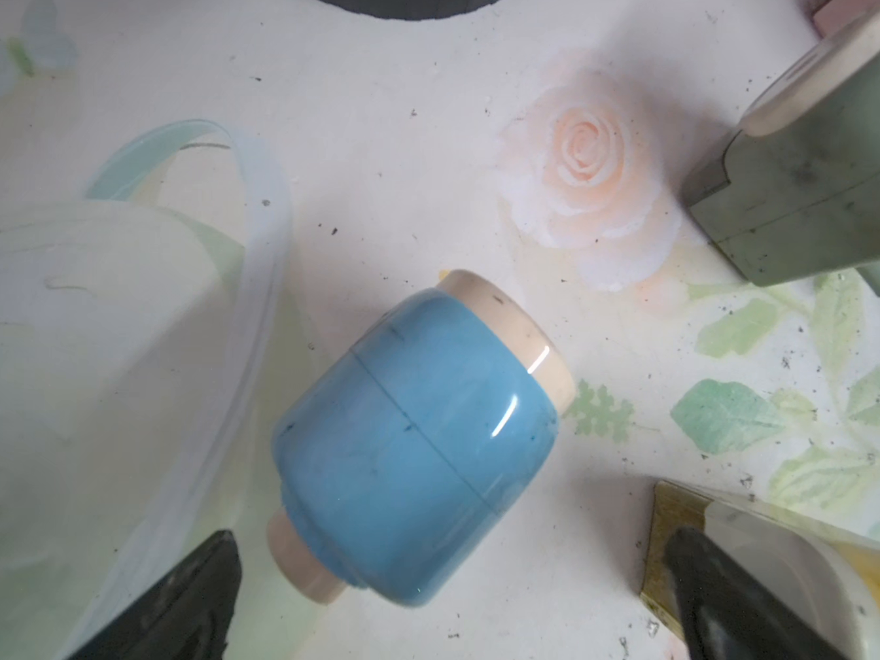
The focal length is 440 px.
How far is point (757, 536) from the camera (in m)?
0.132
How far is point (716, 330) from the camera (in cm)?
20.3
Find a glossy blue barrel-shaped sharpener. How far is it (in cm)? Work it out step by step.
Location: (417, 437)
Edge pixels: (324, 373), (495, 524)
Span in the image = √((495 - 324)² + (524 - 373)²) = 228 px
Physical span ≈ 5.3 cm
Depth = focal length × physical span / span in the image = 440 × 5.3 / 228 = 10.2 cm
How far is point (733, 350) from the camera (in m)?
0.203
